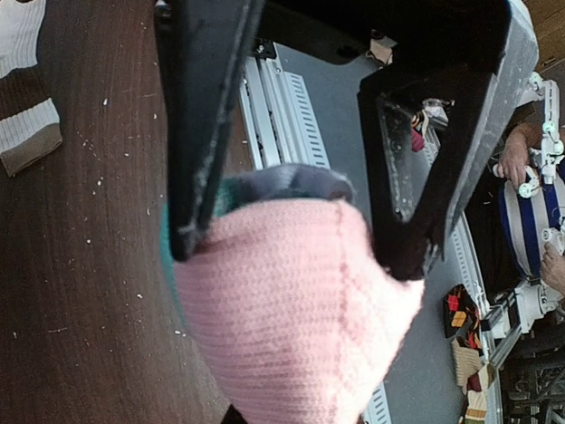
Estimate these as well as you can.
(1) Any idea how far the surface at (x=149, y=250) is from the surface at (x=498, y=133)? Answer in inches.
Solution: 11.6
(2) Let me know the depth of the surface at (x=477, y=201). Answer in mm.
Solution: 781
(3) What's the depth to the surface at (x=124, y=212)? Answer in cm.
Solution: 28.0
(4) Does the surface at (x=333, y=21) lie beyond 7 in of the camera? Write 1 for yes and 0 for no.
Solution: 0
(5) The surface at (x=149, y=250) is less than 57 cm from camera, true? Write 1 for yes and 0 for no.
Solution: 1
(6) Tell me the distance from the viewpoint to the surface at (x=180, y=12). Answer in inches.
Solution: 1.4
